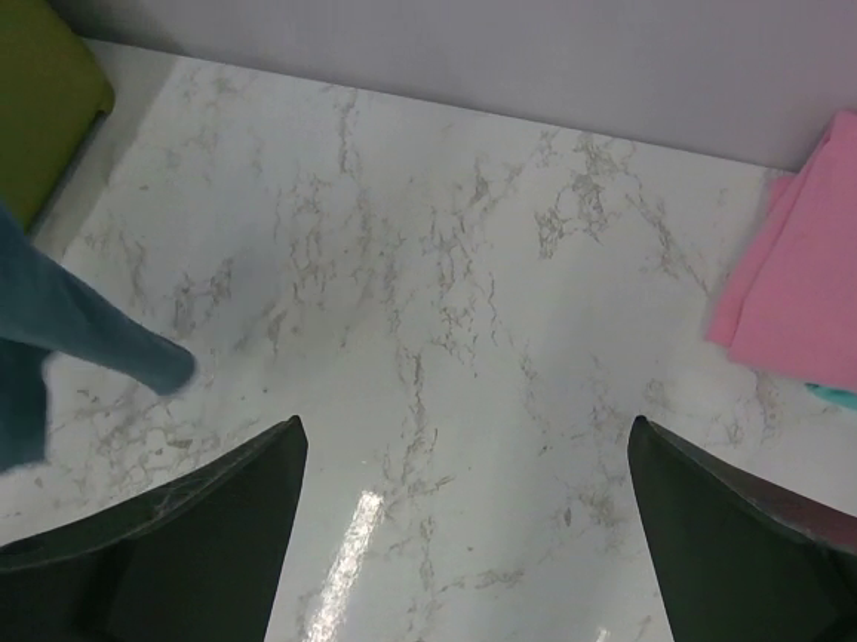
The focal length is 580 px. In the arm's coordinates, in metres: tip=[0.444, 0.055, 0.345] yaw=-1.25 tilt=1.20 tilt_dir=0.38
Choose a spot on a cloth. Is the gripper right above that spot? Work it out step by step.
Cloth: pixel (835, 301)
Going straight down, the gripper lands at: (535, 516)
Offset right in the image: about 0.213 m
Offset up in the image: about 0.130 m
Image right, in the arm's axes = (cos(yaw), sin(yaw)) = (cos(-1.25), sin(-1.25)) = (0.315, -0.949)
Image up, in the arm's axes = (-sin(yaw), cos(yaw)) = (0.949, 0.315)
Move = offset right * image right + offset up * image up = 0.213 * (0.315, -0.949) + 0.130 * (0.949, 0.315) = (0.190, -0.161) m
Target = tip + move = (0.444, 0.055) + (0.190, -0.161) = (0.634, -0.106) m
Distance to move = sqrt(0.190^2 + (-0.161)^2) = 0.249 m
Lined up (within 0.02 m)? 0.249 >= 0.02, so no
